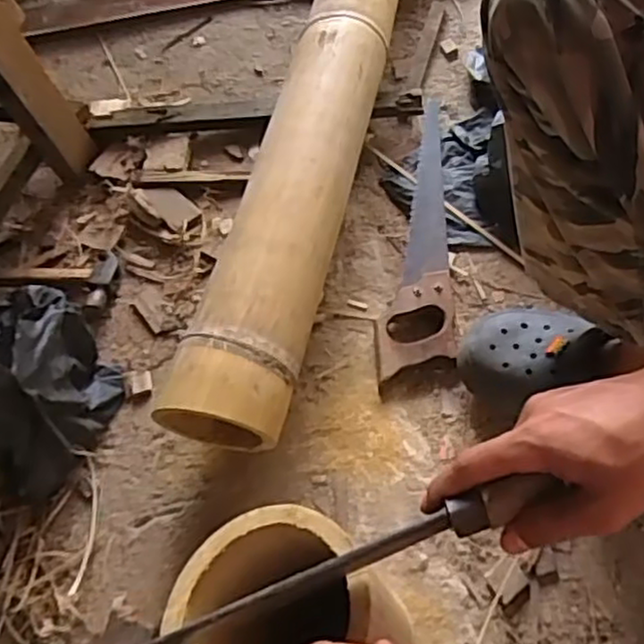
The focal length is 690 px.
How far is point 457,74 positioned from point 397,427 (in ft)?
1.864

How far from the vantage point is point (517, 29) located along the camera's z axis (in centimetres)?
40.9

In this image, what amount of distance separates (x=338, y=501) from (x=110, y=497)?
9.30 inches

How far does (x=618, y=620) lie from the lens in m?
0.663

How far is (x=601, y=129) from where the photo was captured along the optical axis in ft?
1.356

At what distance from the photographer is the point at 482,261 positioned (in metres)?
0.847

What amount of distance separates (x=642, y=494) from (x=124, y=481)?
1.867ft

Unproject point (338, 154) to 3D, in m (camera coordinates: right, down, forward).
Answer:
(0.023, -0.197, 0.769)

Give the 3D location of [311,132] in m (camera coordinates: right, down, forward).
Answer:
(-0.008, -0.223, 0.773)

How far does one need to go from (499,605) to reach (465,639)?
0.150ft

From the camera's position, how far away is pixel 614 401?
14.63 inches

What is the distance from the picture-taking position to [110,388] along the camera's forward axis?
820 mm

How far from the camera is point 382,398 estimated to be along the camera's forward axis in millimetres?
776

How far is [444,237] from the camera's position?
0.868m

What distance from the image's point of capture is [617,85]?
15.39 inches

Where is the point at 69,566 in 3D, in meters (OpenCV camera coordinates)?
(-0.233, 0.223, 0.765)

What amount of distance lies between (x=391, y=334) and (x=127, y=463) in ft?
1.017

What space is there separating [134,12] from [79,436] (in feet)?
2.263
